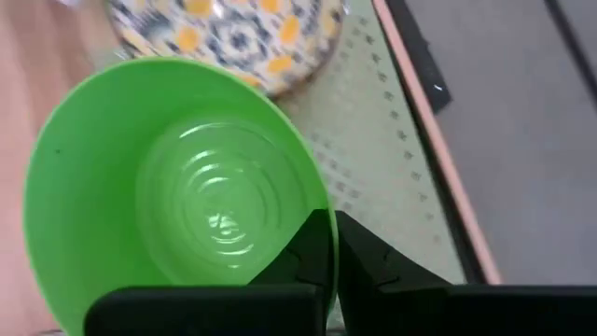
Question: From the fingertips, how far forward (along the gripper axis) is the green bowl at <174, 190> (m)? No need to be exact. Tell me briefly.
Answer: 0.03 m forward.

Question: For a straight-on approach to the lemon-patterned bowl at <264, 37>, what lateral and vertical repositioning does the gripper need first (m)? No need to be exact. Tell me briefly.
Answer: It needs 0.03 m to the left and 0.07 m up.

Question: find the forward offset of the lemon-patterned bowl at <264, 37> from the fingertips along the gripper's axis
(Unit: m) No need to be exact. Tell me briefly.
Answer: 0.13 m ahead.

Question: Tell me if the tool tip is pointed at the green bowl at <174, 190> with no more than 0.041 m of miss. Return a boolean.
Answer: false

